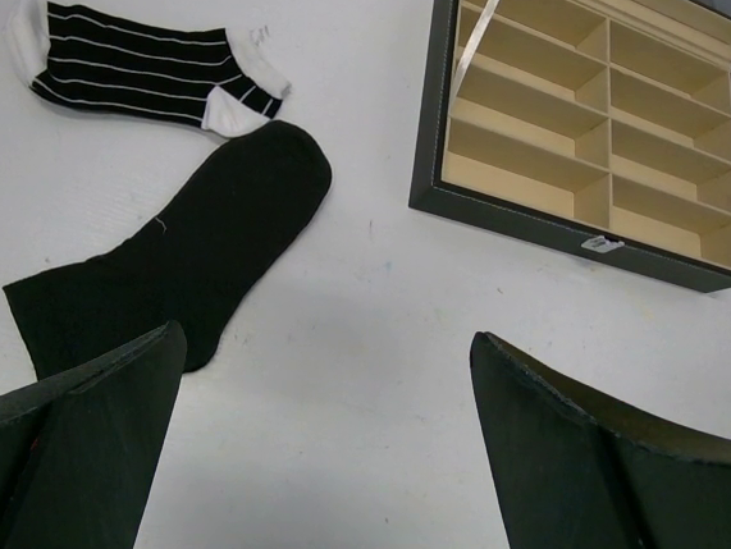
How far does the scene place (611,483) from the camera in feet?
0.236

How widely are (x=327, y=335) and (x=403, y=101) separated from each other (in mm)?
222

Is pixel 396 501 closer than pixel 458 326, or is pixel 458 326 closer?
pixel 396 501

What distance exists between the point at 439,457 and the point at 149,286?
0.248 meters

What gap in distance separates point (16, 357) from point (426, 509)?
0.981 feet

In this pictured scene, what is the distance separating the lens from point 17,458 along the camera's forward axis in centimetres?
7.3

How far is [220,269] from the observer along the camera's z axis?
1.163ft

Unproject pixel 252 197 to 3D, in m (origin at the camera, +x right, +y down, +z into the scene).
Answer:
(-0.084, -0.057, 0.371)

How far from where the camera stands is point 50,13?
1.146 feet

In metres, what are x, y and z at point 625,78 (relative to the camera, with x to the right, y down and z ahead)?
(0.254, -0.192, 0.499)

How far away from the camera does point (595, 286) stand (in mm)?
475

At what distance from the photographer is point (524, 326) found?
0.437m

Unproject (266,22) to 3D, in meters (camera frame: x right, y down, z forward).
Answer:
(-0.084, -0.213, 0.421)

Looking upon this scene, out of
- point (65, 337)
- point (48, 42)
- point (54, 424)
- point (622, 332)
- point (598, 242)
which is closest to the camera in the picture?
point (54, 424)

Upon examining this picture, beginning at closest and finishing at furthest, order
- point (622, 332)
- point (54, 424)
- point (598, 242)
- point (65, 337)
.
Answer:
point (54, 424) < point (65, 337) < point (598, 242) < point (622, 332)

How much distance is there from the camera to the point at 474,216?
42.5cm

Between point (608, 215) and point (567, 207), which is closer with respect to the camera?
point (608, 215)

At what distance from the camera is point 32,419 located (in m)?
0.077

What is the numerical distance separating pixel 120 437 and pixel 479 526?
34.4 centimetres

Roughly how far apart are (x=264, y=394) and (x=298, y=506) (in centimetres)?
7.9

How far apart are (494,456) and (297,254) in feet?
0.906

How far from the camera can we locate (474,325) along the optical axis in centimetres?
42.1

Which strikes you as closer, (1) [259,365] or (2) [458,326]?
(1) [259,365]
